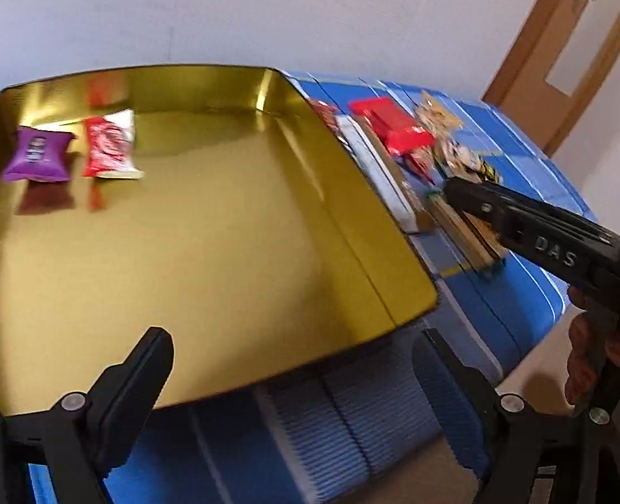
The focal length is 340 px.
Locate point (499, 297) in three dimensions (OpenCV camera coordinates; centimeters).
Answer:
(18.1, 4.5, 29.0)

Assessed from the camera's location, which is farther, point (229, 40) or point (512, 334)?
point (229, 40)

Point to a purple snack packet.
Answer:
(37,155)

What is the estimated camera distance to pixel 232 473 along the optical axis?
0.478ft

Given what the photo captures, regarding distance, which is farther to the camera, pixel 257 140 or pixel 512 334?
pixel 257 140

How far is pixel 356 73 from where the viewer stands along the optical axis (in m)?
0.542

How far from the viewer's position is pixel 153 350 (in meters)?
0.092

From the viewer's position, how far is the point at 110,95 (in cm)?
25.3

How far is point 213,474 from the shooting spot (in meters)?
0.142

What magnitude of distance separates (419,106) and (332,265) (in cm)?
34.4

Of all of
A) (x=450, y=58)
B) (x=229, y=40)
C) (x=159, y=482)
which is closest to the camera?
(x=159, y=482)

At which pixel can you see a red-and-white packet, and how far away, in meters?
(110, 148), 0.228 meters

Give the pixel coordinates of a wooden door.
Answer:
[590, 15]

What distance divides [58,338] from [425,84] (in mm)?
744

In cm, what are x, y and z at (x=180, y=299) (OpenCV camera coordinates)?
(-7.9, 3.0, 19.8)

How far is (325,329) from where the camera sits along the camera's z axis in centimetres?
21.8

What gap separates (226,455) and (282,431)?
3.3cm

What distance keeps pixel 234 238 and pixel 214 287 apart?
0.043 m

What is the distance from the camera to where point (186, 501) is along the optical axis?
0.423 ft

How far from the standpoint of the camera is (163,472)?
0.134 metres

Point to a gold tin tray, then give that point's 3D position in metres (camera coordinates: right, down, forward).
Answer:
(184,271), at (-0.081, 0.013, 0.210)
